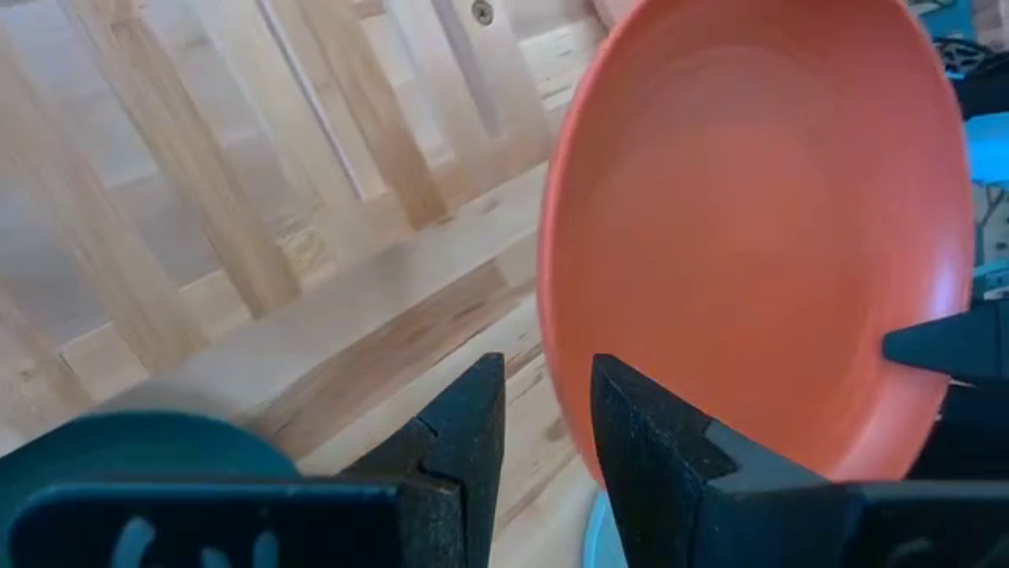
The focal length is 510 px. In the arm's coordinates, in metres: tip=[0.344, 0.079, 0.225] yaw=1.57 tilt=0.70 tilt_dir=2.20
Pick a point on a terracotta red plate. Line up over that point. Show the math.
Terracotta red plate: at (759, 227)
Where the gripper would land: (303, 334)
Gap right in the image ≈ 0.107 m
Gap up in the image ≈ 0.044 m
Image right, in the arm's axes = (cos(yaw), sin(yaw)) = (cos(1.57), sin(1.57)) = (0.001, 1.000)
Image up, in the arm's axes = (-sin(yaw), cos(yaw)) = (-1.000, 0.001)
Move = gap right × image right + gap up × image up = 0.107 × (0.001, 1.000) + 0.044 × (-1.000, 0.001) = (-0.044, 0.107) m
Goal = tip + move = (0.344, 0.079) + (-0.044, 0.107) = (0.300, 0.186) m
Distance to move = √((-0.044)² + 0.107²) = 0.116 m
Lined up before moving (within 0.02 m)? 0.116 ≥ 0.02, so no
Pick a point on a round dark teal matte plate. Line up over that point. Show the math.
Round dark teal matte plate: at (163, 444)
Where the gripper would land: (303, 334)
Gap right in the image ≈ -0.070 m
Gap up in the image ≈ -0.053 m
Image right, in the arm's axes = (cos(yaw), sin(yaw)) = (cos(1.57), sin(1.57)) = (0.001, 1.000)
Image up, in the arm's axes = (-sin(yaw), cos(yaw)) = (-1.000, 0.001)
Move = gap right × image right + gap up × image up = -0.070 × (0.001, 1.000) + (-0.053) × (-1.000, 0.001) = (0.053, -0.070) m
Goal = tip + move = (0.344, 0.079) + (0.053, -0.070) = (0.397, 0.009) m
Distance to move = √(0.053² + (-0.070)²) = 0.088 m
Lined up before moving (within 0.02 m)? 0.088 ≥ 0.02, so no
